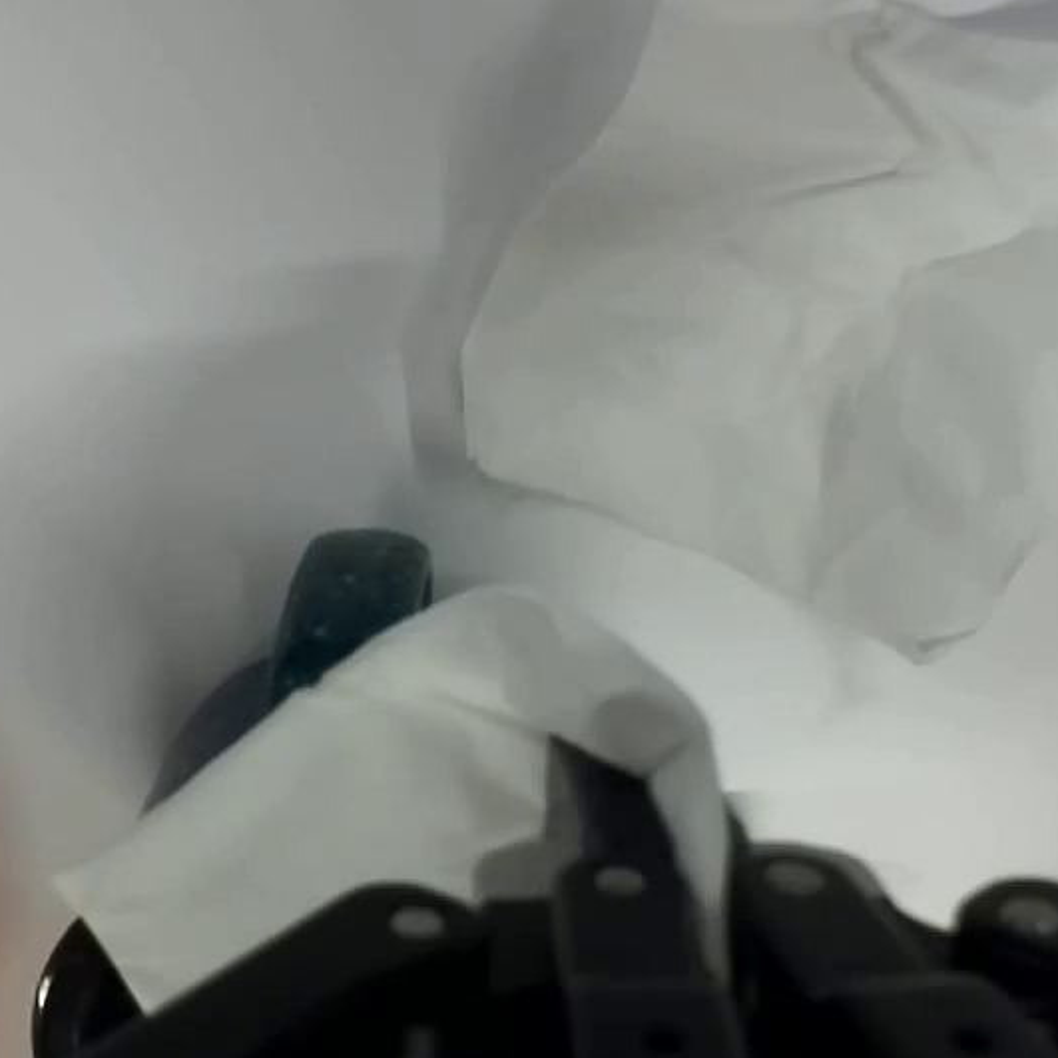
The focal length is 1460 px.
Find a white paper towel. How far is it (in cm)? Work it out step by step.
Location: (855, 283)
Endpoints: (731, 563), (959, 30)
Size in pixels = sqrt((959 - 731)^2 + (563 - 30)^2) = 580 px
Actual size ≈ 11.0 cm
Distance from the camera = focal length * actual size / size in pixels = 1460 * 11.0 / 580 = 27.7 cm
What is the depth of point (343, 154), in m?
0.29
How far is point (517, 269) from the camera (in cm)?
29.4
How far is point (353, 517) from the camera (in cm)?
32.0
